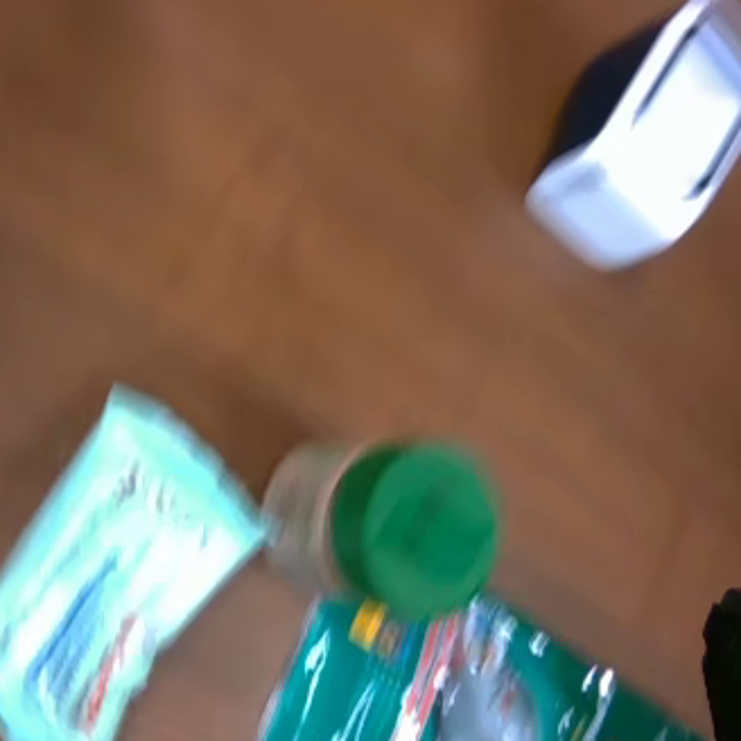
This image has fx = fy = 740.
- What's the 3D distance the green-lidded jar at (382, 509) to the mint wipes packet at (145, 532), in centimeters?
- 8.6 cm
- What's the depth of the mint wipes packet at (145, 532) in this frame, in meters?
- 0.266 m
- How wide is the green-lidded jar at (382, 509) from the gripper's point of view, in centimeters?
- 5.5 cm
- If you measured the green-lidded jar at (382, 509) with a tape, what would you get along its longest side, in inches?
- 3.6 in
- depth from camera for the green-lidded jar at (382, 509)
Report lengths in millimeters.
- 260 mm
